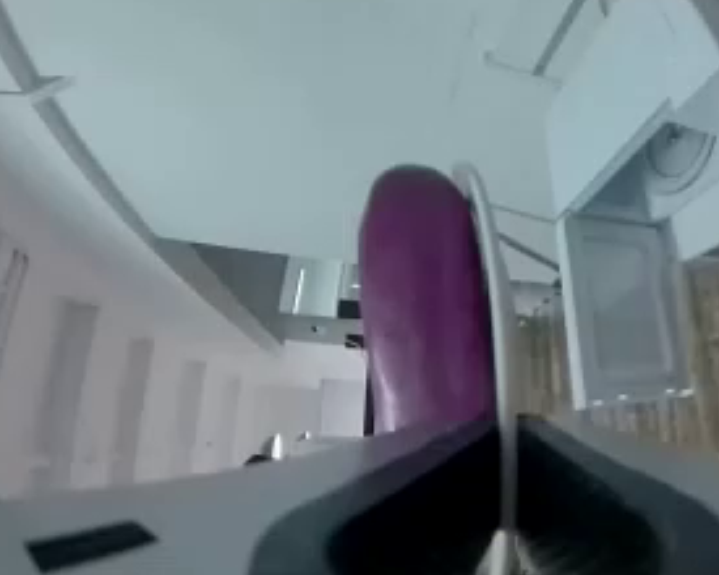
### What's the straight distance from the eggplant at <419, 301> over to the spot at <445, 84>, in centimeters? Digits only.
84.0

